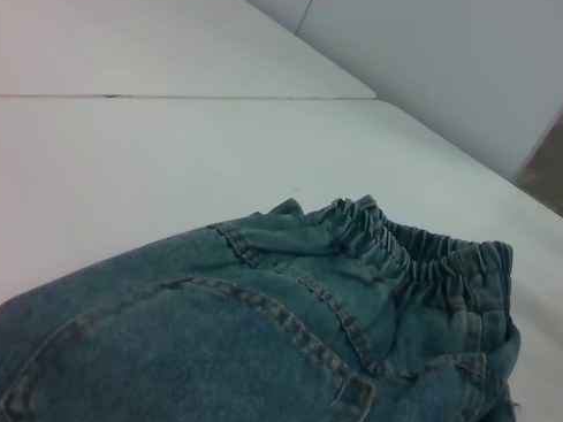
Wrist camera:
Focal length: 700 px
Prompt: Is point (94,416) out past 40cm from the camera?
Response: nope

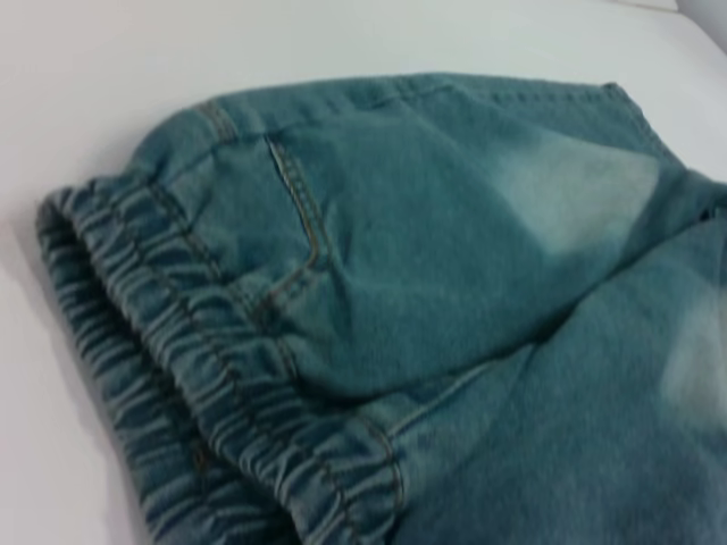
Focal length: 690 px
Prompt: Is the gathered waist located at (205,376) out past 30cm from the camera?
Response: nope

